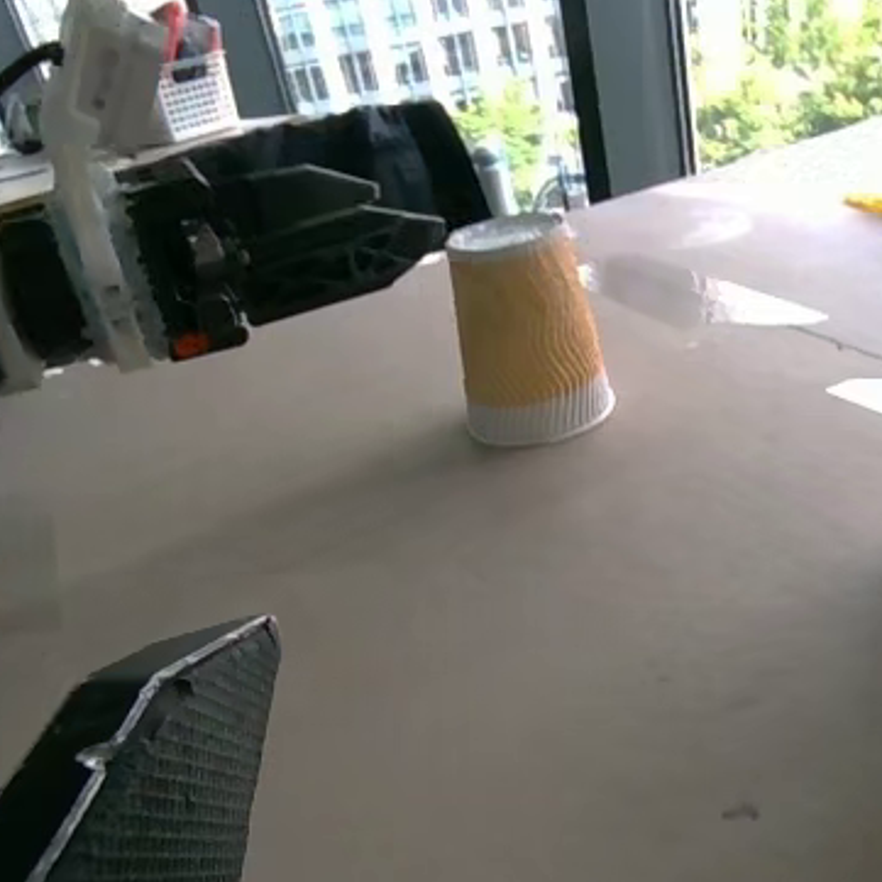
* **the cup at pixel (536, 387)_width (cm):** 5.7
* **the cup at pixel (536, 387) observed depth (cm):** 42.1
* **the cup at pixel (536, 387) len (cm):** 9.5
